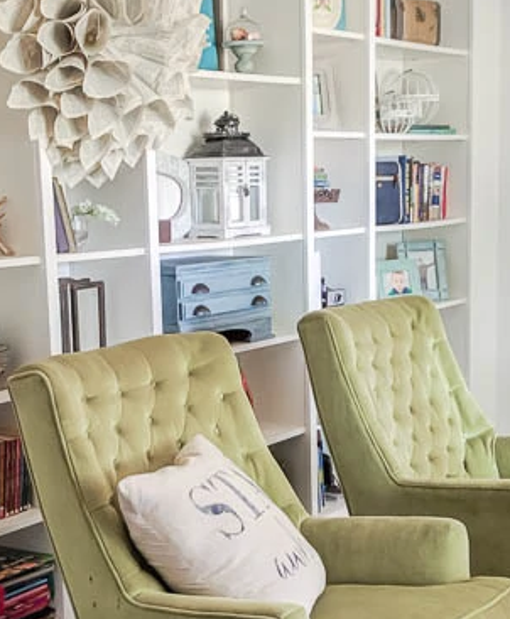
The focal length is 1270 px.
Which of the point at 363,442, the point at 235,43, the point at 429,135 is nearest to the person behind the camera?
the point at 363,442

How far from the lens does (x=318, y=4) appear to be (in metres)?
4.53

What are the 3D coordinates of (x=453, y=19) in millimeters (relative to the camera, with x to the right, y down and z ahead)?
(835, -1214, 5454)

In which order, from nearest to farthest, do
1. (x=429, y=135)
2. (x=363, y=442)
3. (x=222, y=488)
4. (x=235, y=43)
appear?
(x=222, y=488) → (x=363, y=442) → (x=235, y=43) → (x=429, y=135)

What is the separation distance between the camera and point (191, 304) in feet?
12.7

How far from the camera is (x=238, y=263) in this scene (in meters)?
4.07

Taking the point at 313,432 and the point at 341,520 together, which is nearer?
the point at 341,520

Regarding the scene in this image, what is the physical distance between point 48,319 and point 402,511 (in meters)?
1.05

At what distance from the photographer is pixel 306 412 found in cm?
437

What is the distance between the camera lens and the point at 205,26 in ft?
11.7

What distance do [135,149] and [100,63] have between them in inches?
11.6

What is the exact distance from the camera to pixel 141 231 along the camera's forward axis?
3669 mm

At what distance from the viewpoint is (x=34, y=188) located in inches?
131

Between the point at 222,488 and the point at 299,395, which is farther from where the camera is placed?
the point at 299,395

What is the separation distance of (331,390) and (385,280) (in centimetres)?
188

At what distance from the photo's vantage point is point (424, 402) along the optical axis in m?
3.57

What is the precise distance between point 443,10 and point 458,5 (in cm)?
7

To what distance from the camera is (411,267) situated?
17.1ft

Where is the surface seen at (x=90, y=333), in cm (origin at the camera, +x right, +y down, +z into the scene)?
(-46, 7, 358)

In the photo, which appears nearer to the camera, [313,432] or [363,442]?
[363,442]

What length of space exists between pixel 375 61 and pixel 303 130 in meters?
1.05

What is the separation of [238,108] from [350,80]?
0.53 m

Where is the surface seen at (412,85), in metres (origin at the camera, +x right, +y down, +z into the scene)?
(0.67, -0.94, 5.44)
